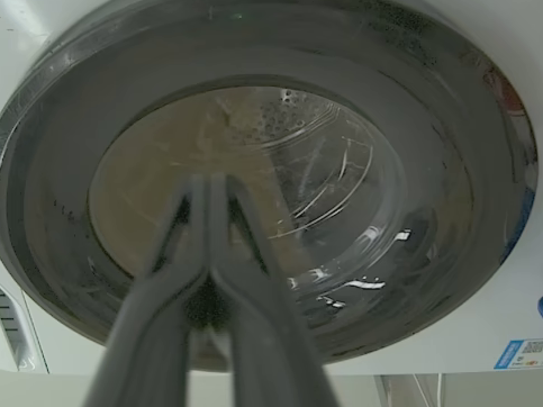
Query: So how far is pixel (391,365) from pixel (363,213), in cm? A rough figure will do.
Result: Roughly 26 centimetres
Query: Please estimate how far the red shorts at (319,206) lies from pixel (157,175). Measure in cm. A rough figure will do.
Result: Not in view
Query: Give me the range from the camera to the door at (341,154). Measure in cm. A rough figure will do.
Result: Roughly 57 centimetres
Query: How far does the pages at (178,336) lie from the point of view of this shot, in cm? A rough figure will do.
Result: Pages not found
